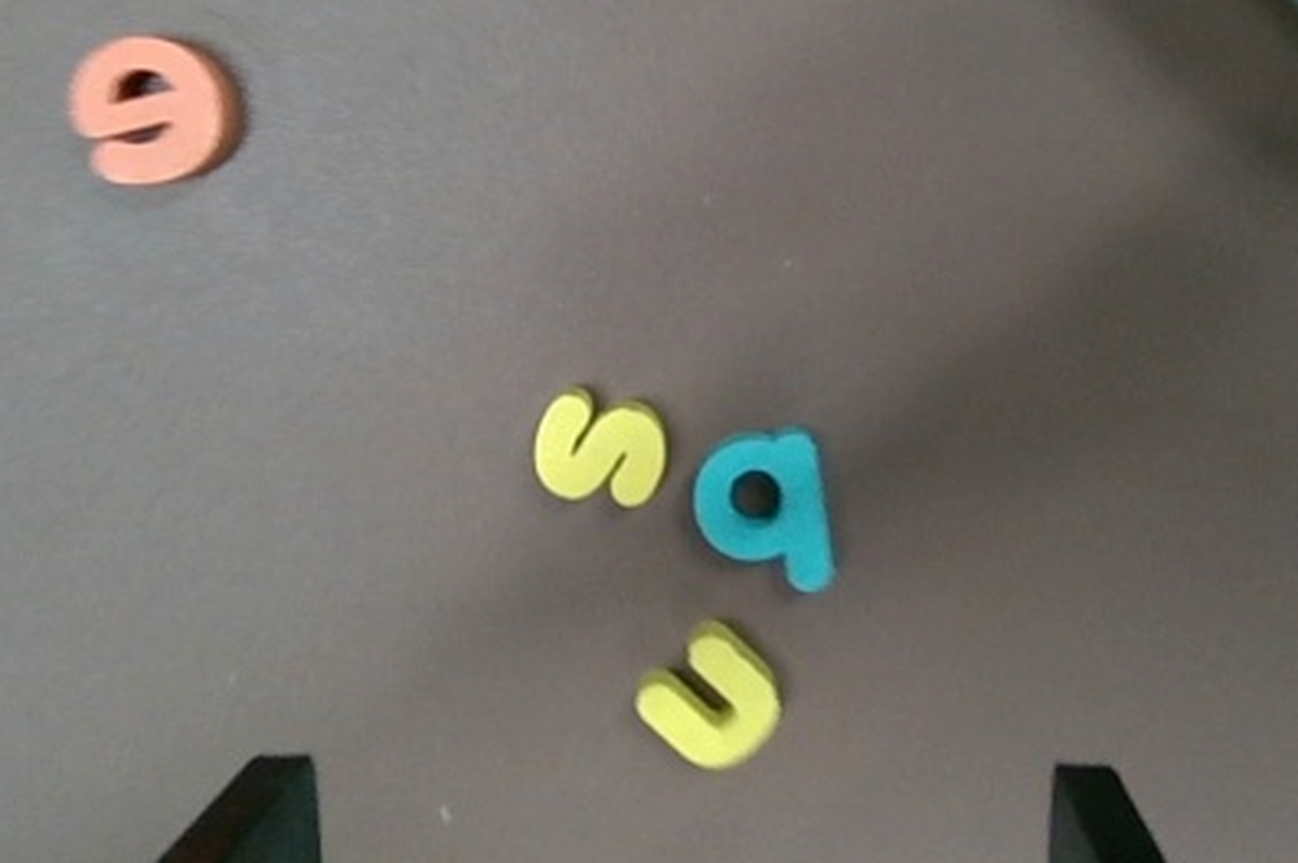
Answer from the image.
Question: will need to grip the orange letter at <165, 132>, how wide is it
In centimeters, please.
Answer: A gripper closing on the orange letter at <165, 132> needs an opening of about 2.9 centimeters.

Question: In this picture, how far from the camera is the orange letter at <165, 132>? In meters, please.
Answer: Relative to the camera, the orange letter at <165, 132> sits at a depth of 0.225 meters.

